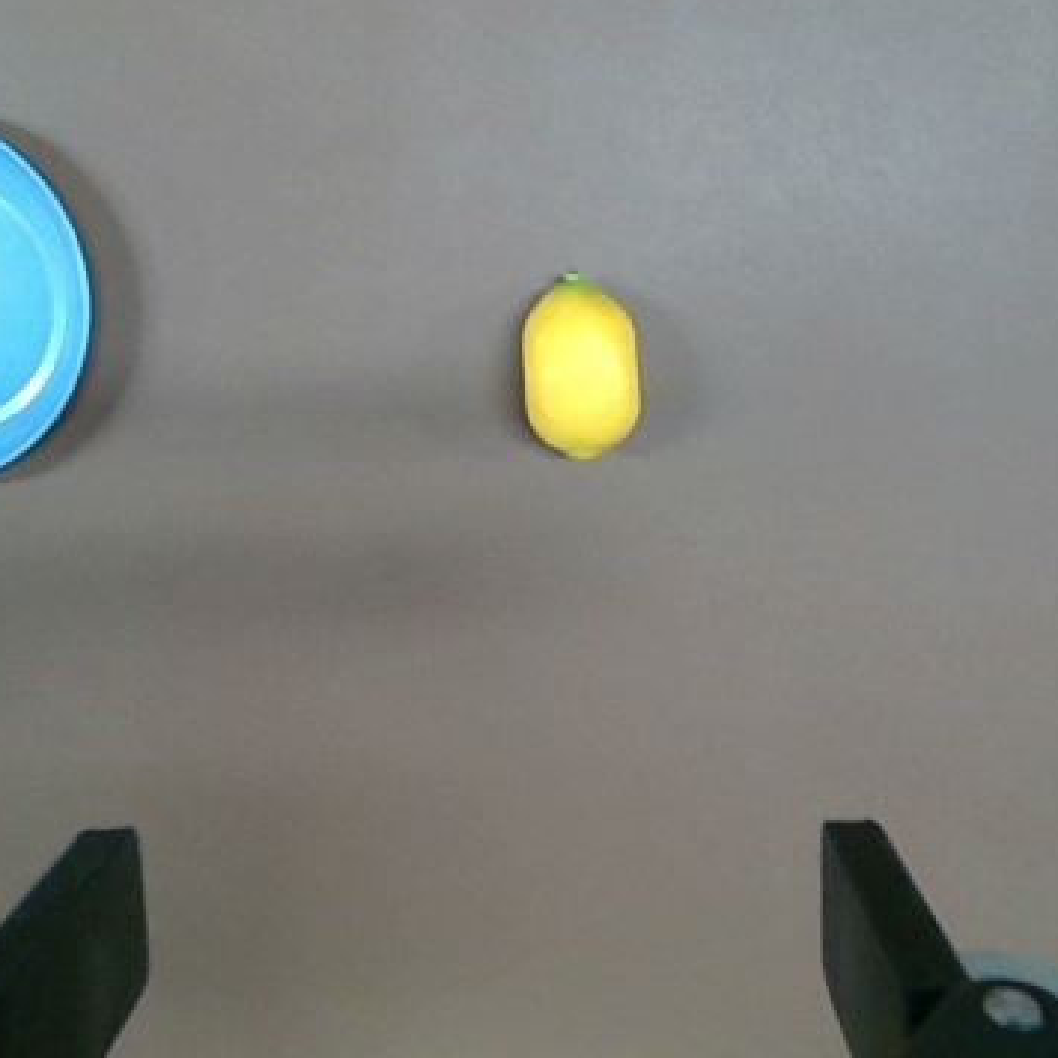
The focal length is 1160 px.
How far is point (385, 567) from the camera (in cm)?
63.1
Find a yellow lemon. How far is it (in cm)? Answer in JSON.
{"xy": [576, 332], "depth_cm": 55.1}
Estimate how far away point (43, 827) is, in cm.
66.2
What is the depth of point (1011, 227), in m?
0.59
